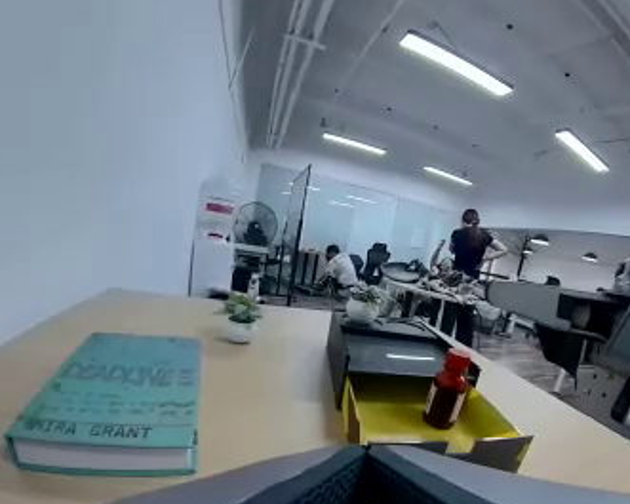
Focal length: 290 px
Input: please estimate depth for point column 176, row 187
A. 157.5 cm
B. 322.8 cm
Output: A
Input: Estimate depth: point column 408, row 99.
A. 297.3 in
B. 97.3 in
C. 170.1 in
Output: C
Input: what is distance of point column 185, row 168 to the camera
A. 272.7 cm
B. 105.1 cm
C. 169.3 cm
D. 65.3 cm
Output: C
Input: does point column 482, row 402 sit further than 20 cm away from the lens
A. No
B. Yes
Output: B
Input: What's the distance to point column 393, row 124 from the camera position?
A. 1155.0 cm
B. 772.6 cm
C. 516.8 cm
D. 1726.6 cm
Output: C
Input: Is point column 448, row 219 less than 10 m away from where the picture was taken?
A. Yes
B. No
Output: A
